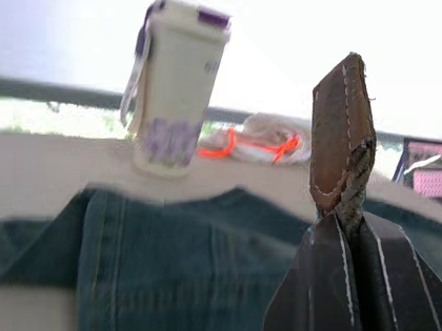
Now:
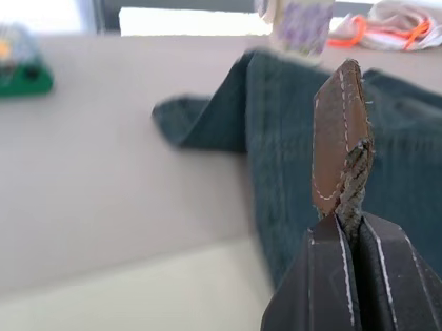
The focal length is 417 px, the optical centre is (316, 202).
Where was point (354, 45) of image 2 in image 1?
[224, 156]
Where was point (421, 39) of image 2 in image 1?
[290, 153]
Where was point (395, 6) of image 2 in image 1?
[266, 121]
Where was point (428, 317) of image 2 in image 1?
on the gripper
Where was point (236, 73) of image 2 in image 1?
[76, 204]
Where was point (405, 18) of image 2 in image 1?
[275, 133]
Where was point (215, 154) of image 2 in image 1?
[42, 293]
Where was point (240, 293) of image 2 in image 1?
out of view
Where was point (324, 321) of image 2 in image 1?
on the gripper
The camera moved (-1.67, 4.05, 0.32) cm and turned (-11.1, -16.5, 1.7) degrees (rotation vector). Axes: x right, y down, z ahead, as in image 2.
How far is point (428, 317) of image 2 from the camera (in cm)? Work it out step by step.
In image 1: it moves with the camera, so can't triangulate
Estimated depth ≈ 6.4 cm
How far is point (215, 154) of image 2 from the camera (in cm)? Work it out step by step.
In image 1: (42, 293)
Lens distortion: too large to triangulate
Estimated depth ≈ 29.7 cm
